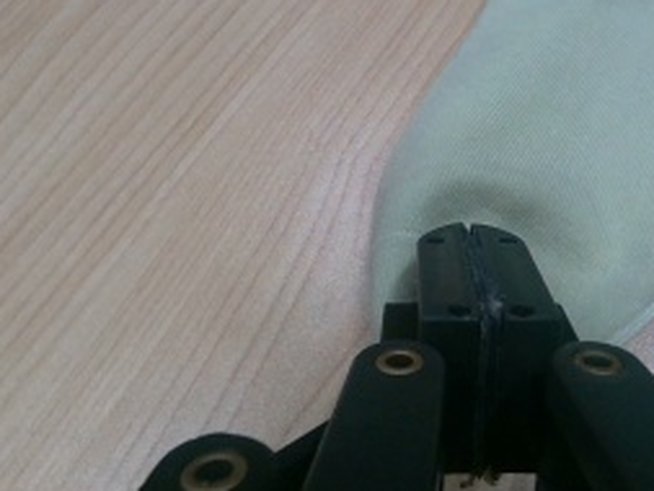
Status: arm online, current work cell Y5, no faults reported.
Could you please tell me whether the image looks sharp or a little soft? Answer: A little soft
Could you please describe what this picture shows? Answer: A black gripper with its jaws together is over a pale green piece of fabric lying on a light surface with a wood-grain pattern.
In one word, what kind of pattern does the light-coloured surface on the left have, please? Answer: Woodgrain
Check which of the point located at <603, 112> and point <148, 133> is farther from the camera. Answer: point <148, 133>
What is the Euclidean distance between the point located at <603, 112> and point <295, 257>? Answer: around 3.0 in
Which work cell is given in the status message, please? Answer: Work cell Y5
